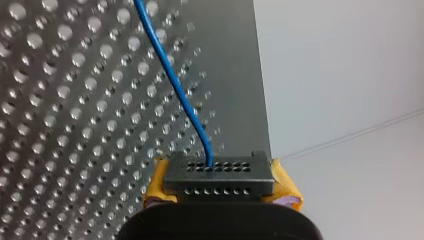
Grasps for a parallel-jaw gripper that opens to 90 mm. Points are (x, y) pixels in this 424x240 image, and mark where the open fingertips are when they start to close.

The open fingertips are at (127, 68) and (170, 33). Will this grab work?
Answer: No

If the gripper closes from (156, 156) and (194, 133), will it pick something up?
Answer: No

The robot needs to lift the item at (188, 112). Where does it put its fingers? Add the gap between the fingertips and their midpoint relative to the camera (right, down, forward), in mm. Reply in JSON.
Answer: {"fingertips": [[162, 109], [203, 82]], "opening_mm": 28, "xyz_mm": [-17, -18, 170]}

